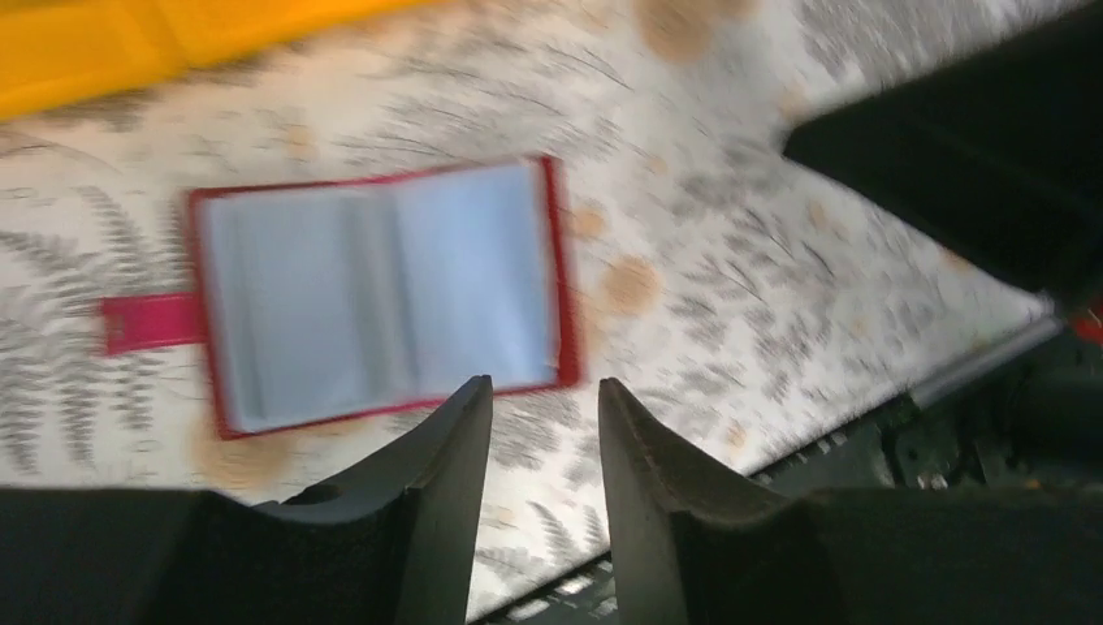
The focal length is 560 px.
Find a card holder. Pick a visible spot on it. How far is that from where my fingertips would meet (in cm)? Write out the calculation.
Where the fingertips would meet: pixel (546, 389), depth ≈ 14.9 cm
Card holder: pixel (377, 294), depth ≈ 23.7 cm
Ahead = object depth - fingertip depth = 23.7 - 14.9 = 8.8 cm
Right of the fingertips ≈ -7.3 cm
Down from the fingertips ≈ -2.9 cm
Total distance = √(ahead² + right² + down²) = √(8.8² + (-7.3)² + (-2.9)²) = 11.8 cm
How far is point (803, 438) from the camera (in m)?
0.31
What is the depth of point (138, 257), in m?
0.22
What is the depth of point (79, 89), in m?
0.20
